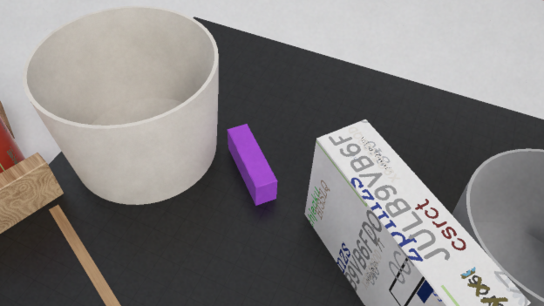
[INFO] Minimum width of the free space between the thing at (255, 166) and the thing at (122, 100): 0.4 inches
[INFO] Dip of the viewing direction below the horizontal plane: 51 degrees
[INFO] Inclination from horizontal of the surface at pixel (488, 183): 87 degrees
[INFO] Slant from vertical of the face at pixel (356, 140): 90 degrees
